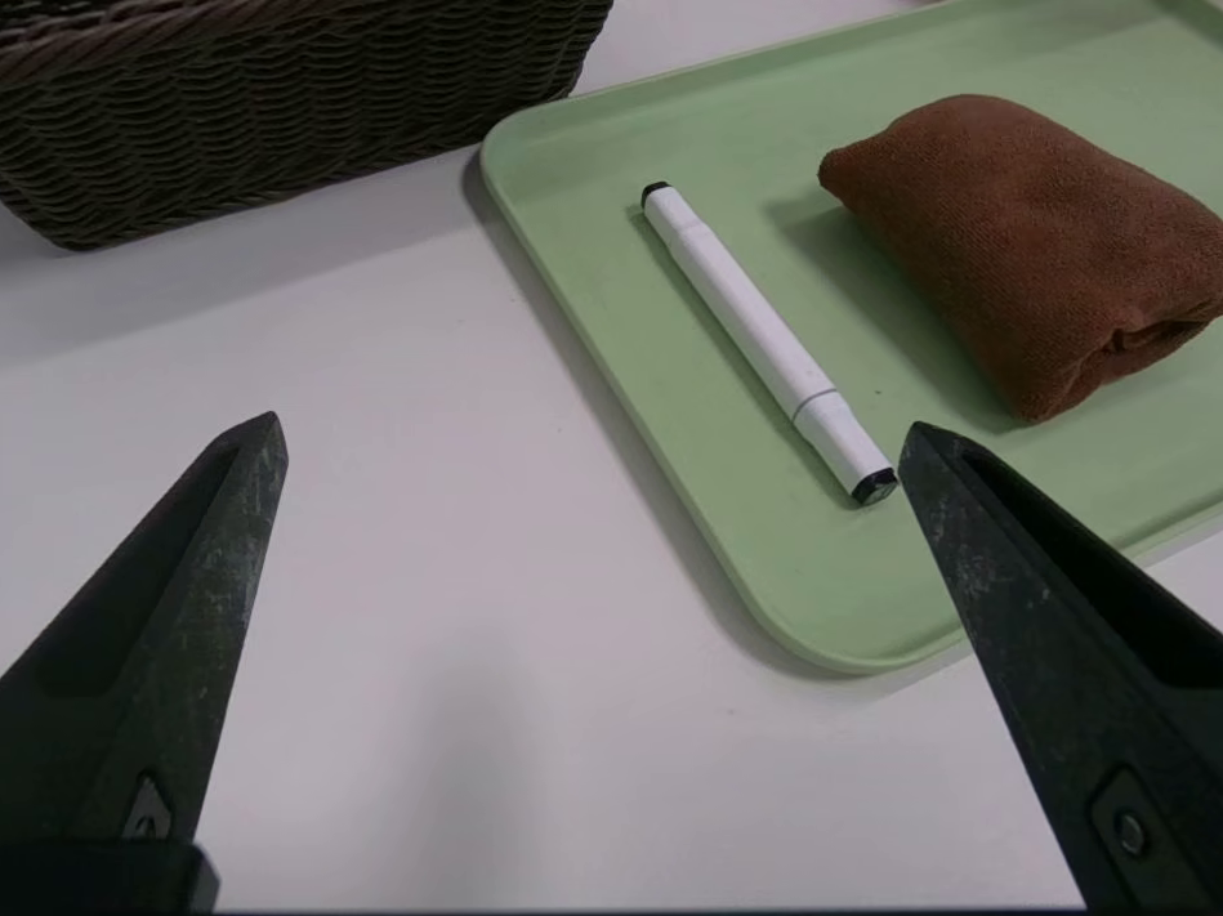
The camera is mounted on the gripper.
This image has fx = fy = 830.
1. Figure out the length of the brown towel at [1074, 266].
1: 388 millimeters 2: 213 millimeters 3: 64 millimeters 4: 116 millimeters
4
